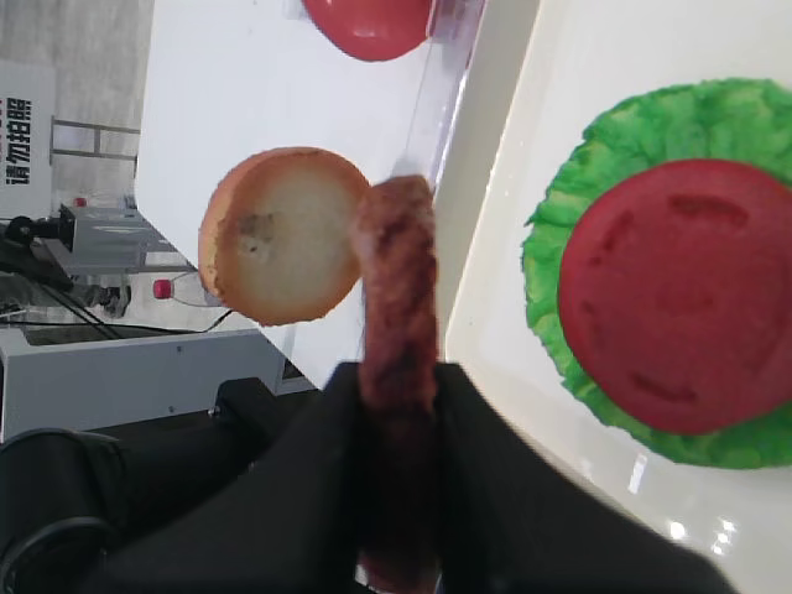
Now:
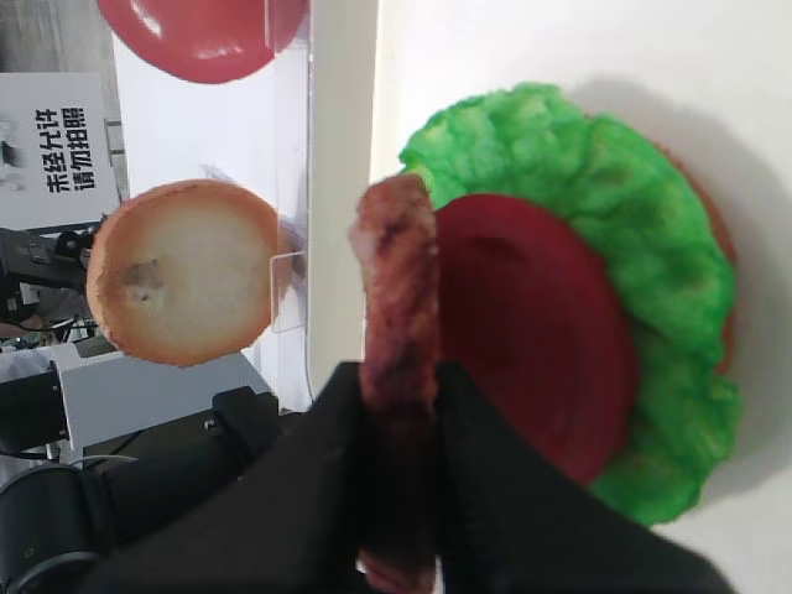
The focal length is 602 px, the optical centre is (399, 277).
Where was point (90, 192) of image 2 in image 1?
[22, 188]
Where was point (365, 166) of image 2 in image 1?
[492, 154]
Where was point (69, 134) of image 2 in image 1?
[11, 125]
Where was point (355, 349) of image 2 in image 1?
[441, 325]
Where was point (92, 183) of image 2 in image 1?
[25, 179]
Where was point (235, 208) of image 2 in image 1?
[342, 181]
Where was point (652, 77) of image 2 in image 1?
out of view
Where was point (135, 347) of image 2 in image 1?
[233, 295]
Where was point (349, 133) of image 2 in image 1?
[487, 121]
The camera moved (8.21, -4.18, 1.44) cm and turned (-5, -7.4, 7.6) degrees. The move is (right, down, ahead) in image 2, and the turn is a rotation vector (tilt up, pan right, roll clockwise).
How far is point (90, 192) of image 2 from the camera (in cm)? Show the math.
Same point in image 1: (22, 188)
Lens distortion: small
With the camera's turn undone = (22, 188) rotated by (5, 7.4, -7.6) degrees = (108, 185)
Shift in x = 108 - 90 = 18 px
Pixels from centre = 108 - 399 = -291 px
Depth = (focal length · move right - pixels from centre · move ahead) / shift = (602 · 8.21 - (-291) · 1.44) / 18 = (4942.42 - (-419.04)) / 18 = 5361.46 / 18 = 297.9 cm
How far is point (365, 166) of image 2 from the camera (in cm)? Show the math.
Same point in image 1: (492, 154)
Lens distortion: small
With the camera's turn undone = (492, 154) rotated by (5, 7.4, -7.6) degrees = (555, 77)
Shift in x = 555 - 365 = 190 px
Pixels from centre = 555 - 399 = 156 px
Depth = (focal length · move right - pixels from centre · move ahead) / shift = (602 · 8.21 - 156 · 1.44) / 190 = (4942.42 - 224.64) / 190 = 4717.78 / 190 = 24.8 cm
